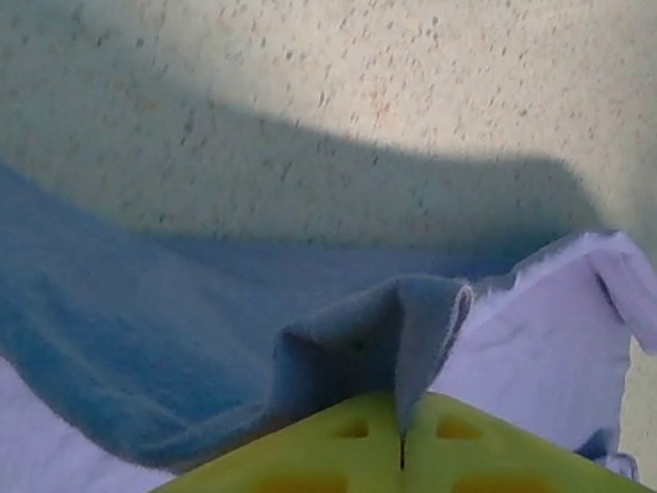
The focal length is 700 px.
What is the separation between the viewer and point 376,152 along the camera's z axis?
0.367m

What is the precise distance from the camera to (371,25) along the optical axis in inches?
13.91

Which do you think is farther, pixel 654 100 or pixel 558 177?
pixel 654 100

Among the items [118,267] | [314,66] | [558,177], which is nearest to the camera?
[118,267]

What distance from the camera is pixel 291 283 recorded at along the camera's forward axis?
325 millimetres

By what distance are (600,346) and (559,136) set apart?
18.8 centimetres

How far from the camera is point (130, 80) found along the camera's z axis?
272 mm

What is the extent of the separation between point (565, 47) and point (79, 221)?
0.371m

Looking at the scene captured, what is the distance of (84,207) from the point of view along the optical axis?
268mm

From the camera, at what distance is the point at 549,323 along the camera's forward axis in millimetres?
501

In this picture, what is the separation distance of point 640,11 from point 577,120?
144 millimetres

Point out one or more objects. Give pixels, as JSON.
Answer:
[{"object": "cloth", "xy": [394, 328]}]

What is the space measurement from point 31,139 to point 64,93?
0.068ft

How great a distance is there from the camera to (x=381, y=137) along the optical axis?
0.368m

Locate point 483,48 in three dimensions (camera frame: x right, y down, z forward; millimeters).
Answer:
(97, -123, 418)

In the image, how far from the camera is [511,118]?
448mm

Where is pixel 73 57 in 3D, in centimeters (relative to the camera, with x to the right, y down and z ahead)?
(-9.3, -6.9, 25.7)
